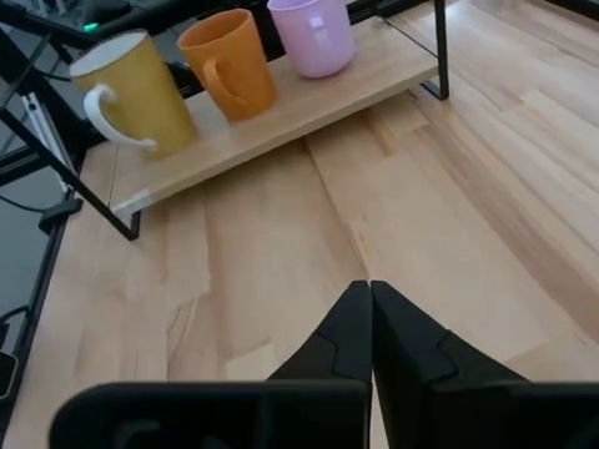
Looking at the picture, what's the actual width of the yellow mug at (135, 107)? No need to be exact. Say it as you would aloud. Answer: ten centimetres
